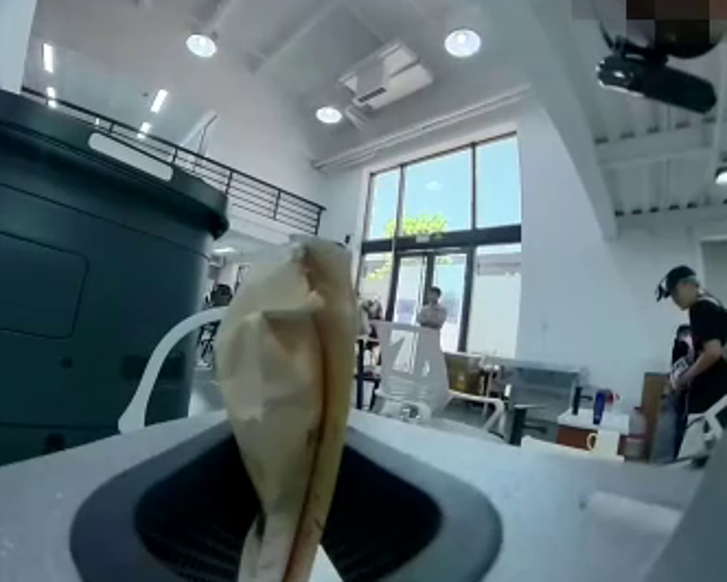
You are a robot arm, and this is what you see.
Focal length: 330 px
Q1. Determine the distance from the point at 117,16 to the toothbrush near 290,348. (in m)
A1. They're about 6.36 meters apart.

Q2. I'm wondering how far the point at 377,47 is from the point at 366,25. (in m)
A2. I'd say 0.44 meters.

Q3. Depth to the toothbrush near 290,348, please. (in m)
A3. Depth: 0.08 meters.

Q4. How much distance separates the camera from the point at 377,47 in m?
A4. Looks like 4.59 meters.

